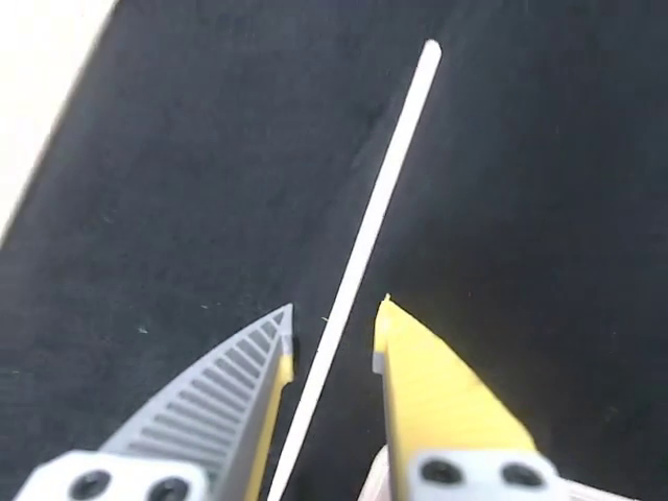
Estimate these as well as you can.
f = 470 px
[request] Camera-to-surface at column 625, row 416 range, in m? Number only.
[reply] 0.205
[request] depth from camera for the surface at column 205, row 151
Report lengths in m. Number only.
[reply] 0.174
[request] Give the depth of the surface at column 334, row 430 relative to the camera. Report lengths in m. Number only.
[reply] 0.190
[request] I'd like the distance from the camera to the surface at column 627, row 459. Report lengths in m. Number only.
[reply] 0.207
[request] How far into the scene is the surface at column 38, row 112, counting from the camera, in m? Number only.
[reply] 0.167
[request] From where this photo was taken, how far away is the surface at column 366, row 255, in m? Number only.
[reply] 0.184
